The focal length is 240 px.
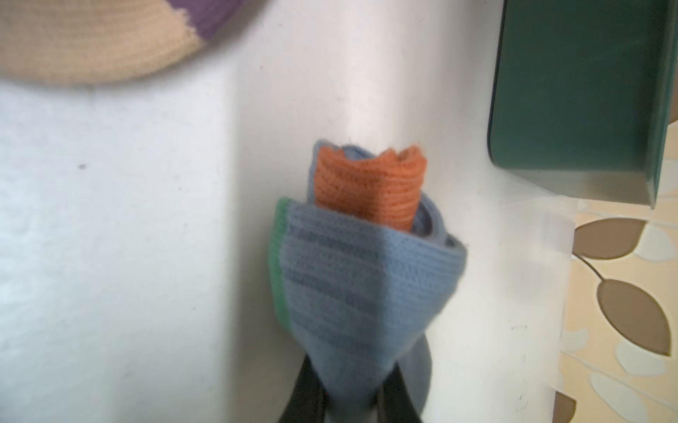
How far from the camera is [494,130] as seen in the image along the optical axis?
0.616 feet

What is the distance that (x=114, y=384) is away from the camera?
0.067m

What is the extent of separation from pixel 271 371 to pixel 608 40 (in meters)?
0.241

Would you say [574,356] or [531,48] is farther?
[574,356]

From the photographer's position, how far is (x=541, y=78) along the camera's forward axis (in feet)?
0.538

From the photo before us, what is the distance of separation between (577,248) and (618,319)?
0.123 m

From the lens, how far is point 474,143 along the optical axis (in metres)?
0.183

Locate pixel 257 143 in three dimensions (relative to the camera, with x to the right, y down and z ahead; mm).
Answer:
(-31, -20, 84)

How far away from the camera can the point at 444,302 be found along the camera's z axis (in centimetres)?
7.1

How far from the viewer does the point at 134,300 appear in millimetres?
67

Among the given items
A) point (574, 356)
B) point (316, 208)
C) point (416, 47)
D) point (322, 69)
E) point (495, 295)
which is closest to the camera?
point (316, 208)

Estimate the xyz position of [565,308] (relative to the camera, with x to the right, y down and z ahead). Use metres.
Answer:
(0.414, 0.184, 0.452)

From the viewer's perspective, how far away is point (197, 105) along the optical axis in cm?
7.2

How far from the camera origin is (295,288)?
6.6cm

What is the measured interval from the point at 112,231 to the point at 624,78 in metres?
0.235

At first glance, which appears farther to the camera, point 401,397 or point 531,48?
point 531,48

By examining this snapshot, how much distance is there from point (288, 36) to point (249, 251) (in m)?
0.075

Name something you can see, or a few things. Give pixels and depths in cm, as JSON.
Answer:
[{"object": "grey-blue sock", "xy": [359, 286], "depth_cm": 6.1}]
